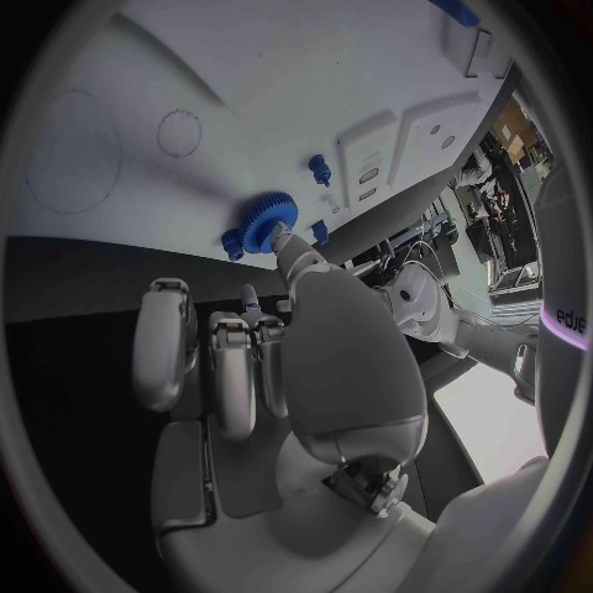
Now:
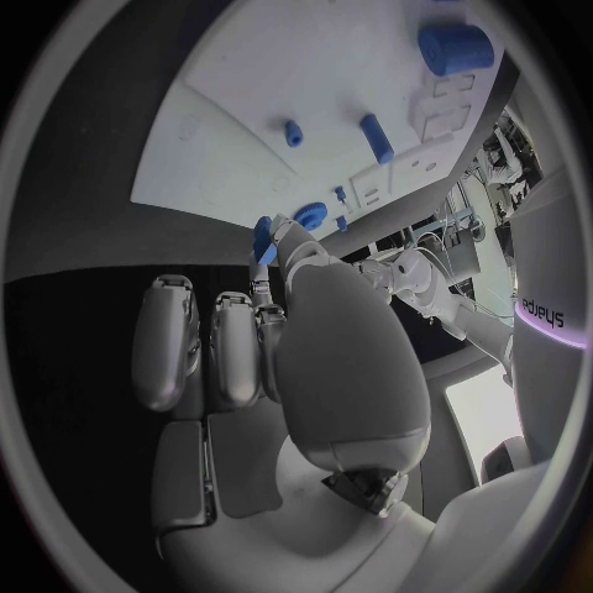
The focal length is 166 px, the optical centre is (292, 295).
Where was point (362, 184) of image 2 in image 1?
[360, 152]
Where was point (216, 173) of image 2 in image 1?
out of view
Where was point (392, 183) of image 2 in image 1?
[398, 162]
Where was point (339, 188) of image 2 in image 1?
[317, 159]
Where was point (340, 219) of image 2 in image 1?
[318, 225]
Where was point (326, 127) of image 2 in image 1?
out of view
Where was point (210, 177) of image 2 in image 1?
out of view
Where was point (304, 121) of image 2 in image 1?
out of view
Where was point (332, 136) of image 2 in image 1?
out of view
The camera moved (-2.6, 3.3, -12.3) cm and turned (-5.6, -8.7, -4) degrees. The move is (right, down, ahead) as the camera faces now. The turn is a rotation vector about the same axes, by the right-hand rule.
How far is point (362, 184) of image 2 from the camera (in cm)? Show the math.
Match in image 1: (360, 152)
Lens distortion: too large to triangulate
Depth by eye ≈ 21.6 cm
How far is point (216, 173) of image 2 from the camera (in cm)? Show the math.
Match in image 1: out of view, so can't triangulate
Depth by eye ≈ 13.3 cm
